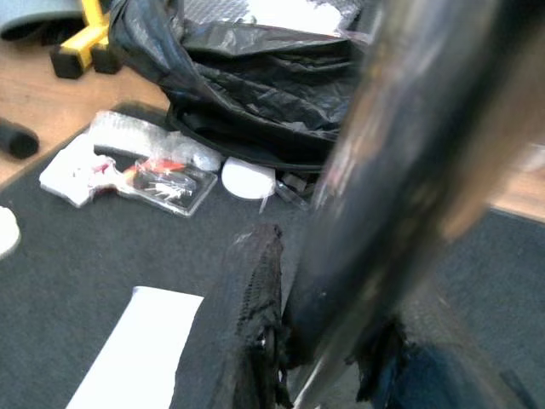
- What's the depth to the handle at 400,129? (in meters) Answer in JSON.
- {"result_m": 0.049}
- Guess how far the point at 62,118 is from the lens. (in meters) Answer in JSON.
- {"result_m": 0.701}
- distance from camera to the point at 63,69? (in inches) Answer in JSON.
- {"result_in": 31.7}
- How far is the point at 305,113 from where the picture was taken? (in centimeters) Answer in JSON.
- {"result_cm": 49.7}
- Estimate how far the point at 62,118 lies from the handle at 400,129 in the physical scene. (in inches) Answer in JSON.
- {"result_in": 31.6}
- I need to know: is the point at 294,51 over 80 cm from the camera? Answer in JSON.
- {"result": false}
